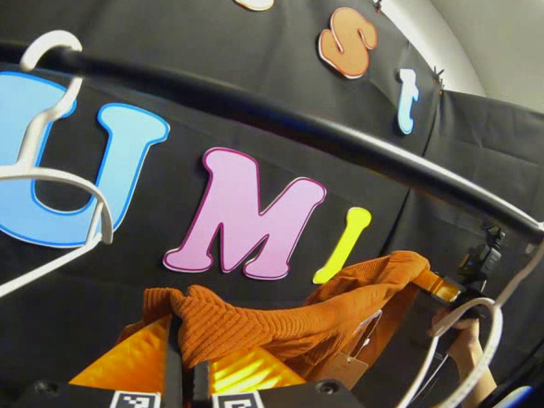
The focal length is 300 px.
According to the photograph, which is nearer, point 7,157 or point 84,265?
point 7,157

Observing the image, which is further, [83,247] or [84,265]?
[84,265]

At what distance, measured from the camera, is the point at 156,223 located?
1.716 feet

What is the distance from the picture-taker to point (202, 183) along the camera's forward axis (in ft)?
1.826

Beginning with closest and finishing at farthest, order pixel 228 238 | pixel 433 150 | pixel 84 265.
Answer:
pixel 84 265
pixel 228 238
pixel 433 150

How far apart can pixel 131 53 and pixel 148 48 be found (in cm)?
3.2

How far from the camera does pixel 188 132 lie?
50.7cm

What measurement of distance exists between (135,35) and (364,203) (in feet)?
2.594

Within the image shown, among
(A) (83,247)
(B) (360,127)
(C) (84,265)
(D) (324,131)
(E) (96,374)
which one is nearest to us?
(E) (96,374)

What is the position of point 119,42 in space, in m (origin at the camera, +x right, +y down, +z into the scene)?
(-0.236, -0.308, 0.373)

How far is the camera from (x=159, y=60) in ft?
1.403

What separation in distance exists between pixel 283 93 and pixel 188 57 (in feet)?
0.765

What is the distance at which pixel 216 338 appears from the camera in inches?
4.17

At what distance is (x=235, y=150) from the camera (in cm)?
57.7

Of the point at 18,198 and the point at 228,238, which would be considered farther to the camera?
the point at 228,238

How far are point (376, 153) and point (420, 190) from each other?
0.131ft

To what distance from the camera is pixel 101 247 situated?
18.39 inches

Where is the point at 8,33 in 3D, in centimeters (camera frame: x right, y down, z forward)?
(-38.8, -30.5, 24.5)

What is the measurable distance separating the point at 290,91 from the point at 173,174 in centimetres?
33.9

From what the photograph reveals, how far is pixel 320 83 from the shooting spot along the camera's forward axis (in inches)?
26.61

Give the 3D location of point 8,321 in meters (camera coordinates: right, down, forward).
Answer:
(-0.504, 0.304, 0.381)

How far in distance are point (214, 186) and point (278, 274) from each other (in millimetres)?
352

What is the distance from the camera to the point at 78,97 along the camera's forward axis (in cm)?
36.3
